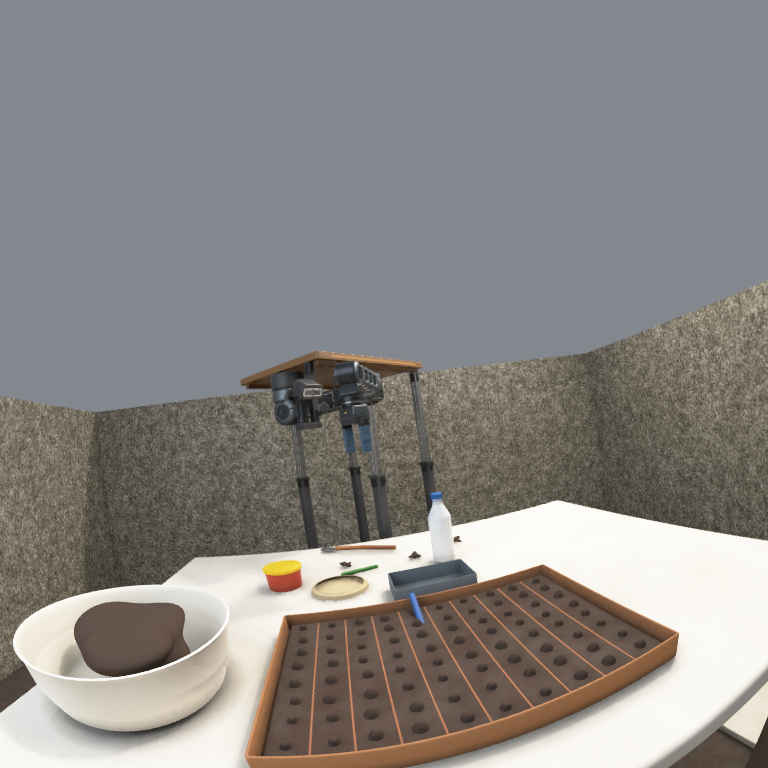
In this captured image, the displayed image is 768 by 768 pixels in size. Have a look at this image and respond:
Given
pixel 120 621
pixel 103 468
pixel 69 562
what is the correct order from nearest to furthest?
pixel 120 621 < pixel 69 562 < pixel 103 468

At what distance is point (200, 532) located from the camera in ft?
8.62

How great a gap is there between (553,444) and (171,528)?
10.642 feet

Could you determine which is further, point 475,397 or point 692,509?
point 475,397

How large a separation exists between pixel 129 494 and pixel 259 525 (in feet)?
3.77

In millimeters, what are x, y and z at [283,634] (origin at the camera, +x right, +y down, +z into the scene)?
(-200, 498, 637)

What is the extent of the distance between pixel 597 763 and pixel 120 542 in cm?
345.8

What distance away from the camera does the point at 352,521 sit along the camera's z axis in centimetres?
279.0

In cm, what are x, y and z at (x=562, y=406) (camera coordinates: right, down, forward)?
(156.6, 19.7, 313.6)

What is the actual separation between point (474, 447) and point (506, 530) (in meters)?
1.75

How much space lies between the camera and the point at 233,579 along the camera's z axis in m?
1.06

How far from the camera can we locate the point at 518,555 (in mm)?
988

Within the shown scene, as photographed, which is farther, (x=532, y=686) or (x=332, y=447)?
(x=332, y=447)

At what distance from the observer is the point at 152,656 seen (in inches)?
14.96

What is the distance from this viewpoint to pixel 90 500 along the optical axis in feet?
7.68

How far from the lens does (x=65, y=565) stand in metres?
1.82

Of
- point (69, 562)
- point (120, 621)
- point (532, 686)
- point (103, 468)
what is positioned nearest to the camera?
point (532, 686)

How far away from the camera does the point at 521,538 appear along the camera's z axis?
1134 mm

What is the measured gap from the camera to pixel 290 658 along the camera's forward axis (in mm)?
549

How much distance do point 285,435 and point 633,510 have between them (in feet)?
9.67

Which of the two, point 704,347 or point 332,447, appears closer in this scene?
point 704,347

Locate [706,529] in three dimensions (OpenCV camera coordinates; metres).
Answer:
(2.226, 1.004, 1.870)

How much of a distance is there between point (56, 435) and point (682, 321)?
4.45 m
